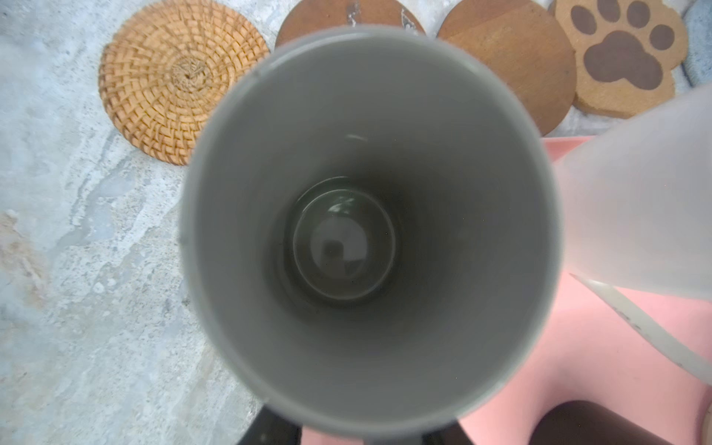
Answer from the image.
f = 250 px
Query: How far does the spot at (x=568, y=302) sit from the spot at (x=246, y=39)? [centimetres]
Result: Looks like 27.9 cm.
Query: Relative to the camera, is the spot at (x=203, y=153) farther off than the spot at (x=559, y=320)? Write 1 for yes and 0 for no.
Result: 0
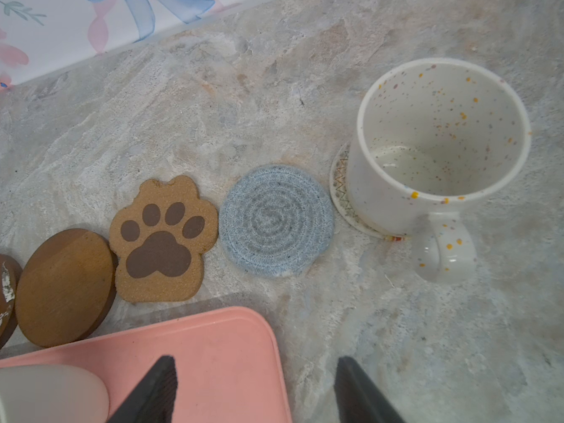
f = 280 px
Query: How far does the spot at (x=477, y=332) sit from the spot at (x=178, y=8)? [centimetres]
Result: Looks like 47.8 cm.
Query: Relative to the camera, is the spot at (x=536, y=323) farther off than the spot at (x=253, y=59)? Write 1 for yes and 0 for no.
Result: 0
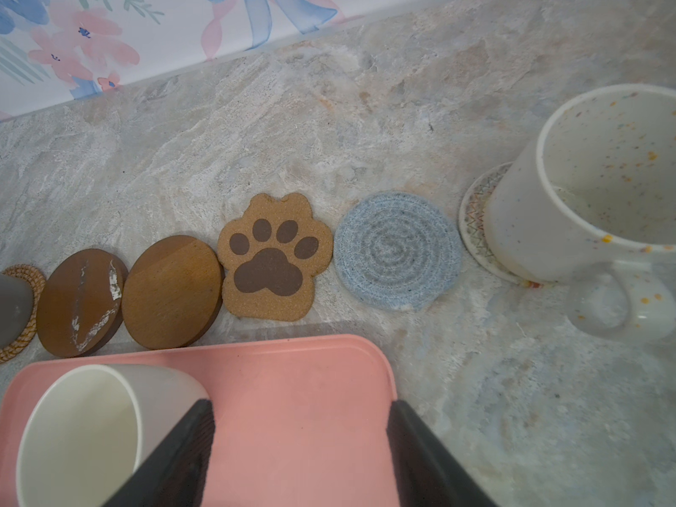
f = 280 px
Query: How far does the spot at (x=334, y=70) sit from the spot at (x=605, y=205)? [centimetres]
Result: Looks like 28.0 cm.
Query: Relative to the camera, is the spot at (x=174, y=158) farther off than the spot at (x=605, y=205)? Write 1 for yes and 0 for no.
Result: 1
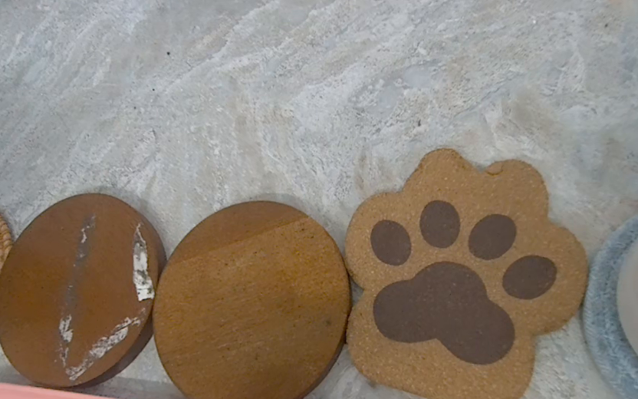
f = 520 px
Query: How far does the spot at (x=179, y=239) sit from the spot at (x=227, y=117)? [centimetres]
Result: Looks like 7.7 cm.
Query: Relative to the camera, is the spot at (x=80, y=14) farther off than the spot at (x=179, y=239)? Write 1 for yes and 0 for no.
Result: 1
